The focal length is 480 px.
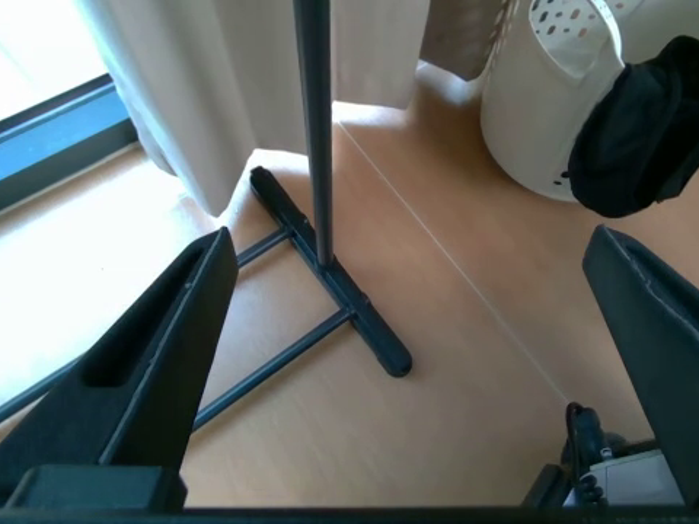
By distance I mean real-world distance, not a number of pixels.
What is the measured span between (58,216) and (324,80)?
2.037 feet

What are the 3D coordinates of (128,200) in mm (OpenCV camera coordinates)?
(-359, -101, 796)

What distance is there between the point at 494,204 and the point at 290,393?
0.462m

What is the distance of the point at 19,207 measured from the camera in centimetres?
78.1

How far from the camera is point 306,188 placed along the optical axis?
81.2 centimetres

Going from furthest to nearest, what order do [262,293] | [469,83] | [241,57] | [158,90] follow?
1. [469,83]
2. [262,293]
3. [241,57]
4. [158,90]

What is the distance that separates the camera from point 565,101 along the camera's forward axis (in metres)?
0.587

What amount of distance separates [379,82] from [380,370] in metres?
0.461

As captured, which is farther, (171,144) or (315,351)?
(315,351)

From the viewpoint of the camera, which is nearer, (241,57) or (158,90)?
(158,90)

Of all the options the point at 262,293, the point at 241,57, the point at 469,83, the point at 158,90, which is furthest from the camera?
the point at 469,83

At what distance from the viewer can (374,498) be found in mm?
647

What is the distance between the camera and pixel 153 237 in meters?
0.775

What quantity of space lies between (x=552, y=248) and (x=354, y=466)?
47.7cm

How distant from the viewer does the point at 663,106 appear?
489mm

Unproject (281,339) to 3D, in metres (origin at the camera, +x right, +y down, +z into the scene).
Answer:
(-0.102, 0.117, 0.722)

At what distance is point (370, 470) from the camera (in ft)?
2.172

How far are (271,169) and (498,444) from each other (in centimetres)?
56.4

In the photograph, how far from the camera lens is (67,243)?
767mm

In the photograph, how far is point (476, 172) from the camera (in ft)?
2.754

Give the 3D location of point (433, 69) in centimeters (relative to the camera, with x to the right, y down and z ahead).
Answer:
(16.3, -37.7, 91.9)

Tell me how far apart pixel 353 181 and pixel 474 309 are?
0.299 meters
